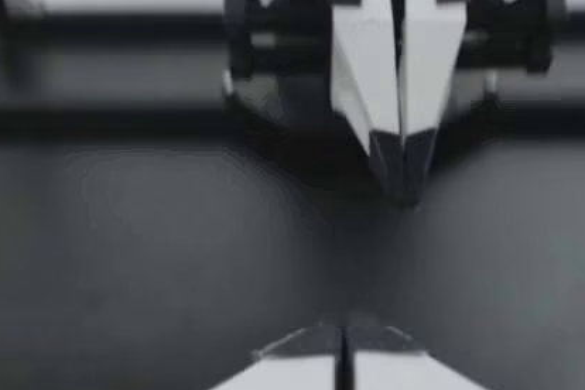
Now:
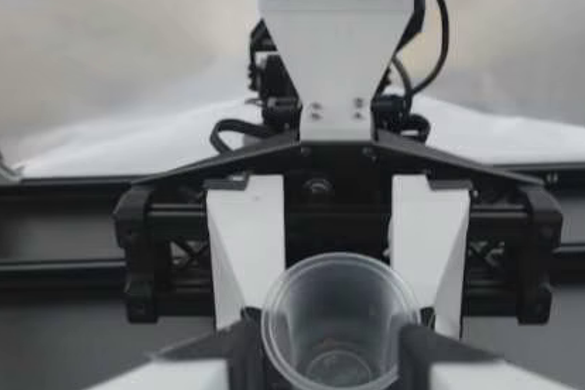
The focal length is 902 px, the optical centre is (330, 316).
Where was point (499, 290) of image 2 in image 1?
moved
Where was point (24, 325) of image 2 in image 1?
[48, 170]
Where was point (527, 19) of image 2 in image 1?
out of view
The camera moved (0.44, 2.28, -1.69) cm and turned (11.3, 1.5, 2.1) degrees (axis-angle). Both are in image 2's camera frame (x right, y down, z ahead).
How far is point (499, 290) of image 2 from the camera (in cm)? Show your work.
Match in image 1: it moved, so can't triangulate
Estimated depth ≈ 27.2 cm
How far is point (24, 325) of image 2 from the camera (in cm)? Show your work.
Match in image 1: (48, 170)
Lens distortion: small
Without the rotation = (48, 170) rotated by (-11.3, -1.5, -2.1) degrees = (23, 359)
Parallax in y = 359 − 325 = 34 px
Pixels from centre = 359 − 316 = 43 px
Depth = (focal length × move down − pixels from centre × move ahead) ÷ parallax = (902 × 2.28 − 43 × (-1.69)) ÷ 34 = (2056.56 − (-72.67)) ÷ 34 = 2129.23 ÷ 34 = 62.6 cm
